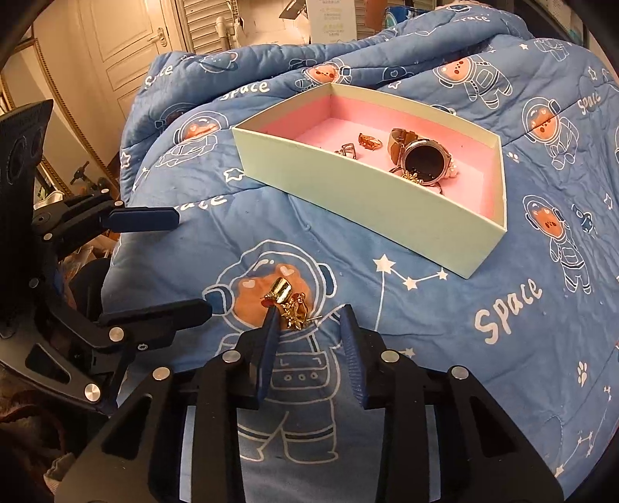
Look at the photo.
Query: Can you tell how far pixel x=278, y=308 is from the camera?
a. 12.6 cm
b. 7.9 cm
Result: a.
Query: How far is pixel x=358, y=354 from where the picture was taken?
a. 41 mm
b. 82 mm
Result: b.
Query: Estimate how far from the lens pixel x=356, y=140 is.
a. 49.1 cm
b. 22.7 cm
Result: b.
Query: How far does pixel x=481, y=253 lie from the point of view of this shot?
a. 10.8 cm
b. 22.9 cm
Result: a.
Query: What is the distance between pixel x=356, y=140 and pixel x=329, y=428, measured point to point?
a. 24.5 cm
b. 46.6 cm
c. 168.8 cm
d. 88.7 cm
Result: a.
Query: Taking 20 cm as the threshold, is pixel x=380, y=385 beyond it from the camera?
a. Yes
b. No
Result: b.
